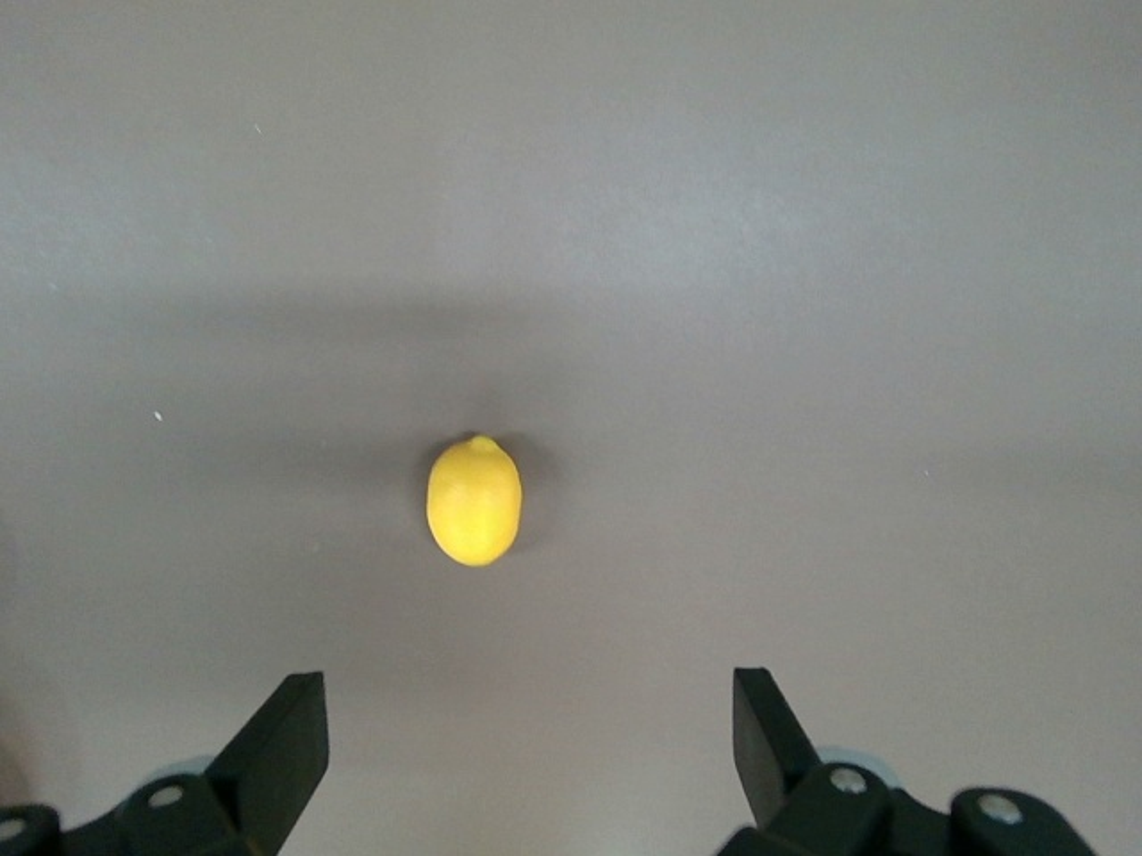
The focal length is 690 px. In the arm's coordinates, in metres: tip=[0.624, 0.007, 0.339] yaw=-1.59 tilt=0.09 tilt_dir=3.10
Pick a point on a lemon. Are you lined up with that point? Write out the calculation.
Lemon: at (473, 503)
Going straight down, the gripper lands at: (556, 413)
Gap right in the picture ~ -0.055 m
Gap up in the picture ~ -0.050 m
Picture right, in the arm's axes = (cos(yaw), sin(yaw)) = (cos(-1.59), sin(-1.59)) = (-0.019, -1.000)
Picture up, in the arm's axes = (-sin(yaw), cos(yaw)) = (1.000, -0.019)
Move = gap right * picture right + gap up * picture up = -0.055 * (-0.019, -1.000) + (-0.050) * (1.000, -0.019) = (-0.049, 0.056) m
New position = tip + move = (0.624, 0.007) + (-0.049, 0.056) = (0.575, 0.063) m
Length of the move = sqrt((-0.049)**2 + 0.056**2) = 0.074 m
Lined up (within 0.02 m)? 0.074 >= 0.02, so no
